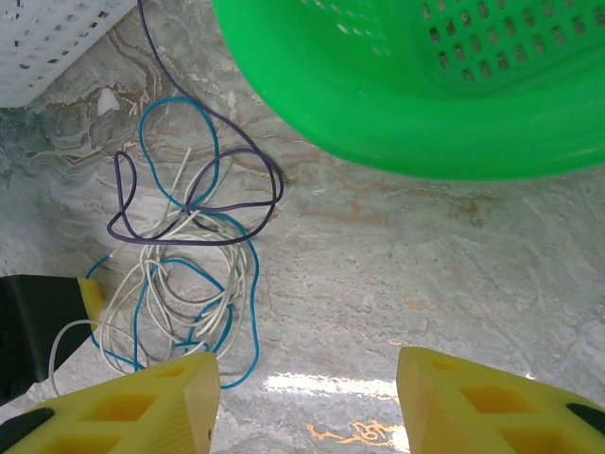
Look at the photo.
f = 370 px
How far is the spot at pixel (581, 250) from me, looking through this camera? It's roughly 0.142 m from the lens.
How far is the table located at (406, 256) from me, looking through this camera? It's roughly 0.170 m from the lens.
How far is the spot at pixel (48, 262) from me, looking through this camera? It's roughly 0.285 m from the lens.
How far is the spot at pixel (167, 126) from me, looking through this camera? It's roughly 0.229 m from the lens.
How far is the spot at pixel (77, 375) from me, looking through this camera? It's roughly 0.274 m from the lens.
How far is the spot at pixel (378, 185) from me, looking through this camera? It's roughly 0.175 m from the lens.
